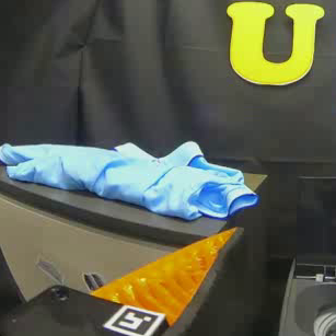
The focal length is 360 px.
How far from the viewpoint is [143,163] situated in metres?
0.476

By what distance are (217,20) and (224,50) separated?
12.5 centimetres

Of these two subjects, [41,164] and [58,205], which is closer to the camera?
[58,205]

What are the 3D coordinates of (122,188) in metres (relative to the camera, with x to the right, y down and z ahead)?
(-0.056, 0.030, 0.436)

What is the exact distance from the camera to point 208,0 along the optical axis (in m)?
1.089

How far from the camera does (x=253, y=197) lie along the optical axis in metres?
0.391

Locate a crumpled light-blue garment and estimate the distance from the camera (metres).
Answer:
(129, 179), 0.439 metres

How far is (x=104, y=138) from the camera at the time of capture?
3.797 ft

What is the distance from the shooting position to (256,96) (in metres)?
1.090

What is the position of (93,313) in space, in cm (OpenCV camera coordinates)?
(-2.7, 4.7, 9.3)

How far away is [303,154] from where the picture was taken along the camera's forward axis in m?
1.051

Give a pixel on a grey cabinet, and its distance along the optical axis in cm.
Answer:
(69,231), 43.4 cm

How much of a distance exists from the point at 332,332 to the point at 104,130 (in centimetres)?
90.2

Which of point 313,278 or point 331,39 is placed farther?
point 331,39

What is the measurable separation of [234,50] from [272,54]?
12.4 centimetres

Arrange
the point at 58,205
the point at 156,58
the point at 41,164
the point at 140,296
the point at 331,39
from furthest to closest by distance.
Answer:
1. the point at 156,58
2. the point at 331,39
3. the point at 41,164
4. the point at 58,205
5. the point at 140,296

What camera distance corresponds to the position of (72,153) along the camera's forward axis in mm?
524

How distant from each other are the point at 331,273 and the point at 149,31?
0.963m

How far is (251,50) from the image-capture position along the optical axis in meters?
1.072
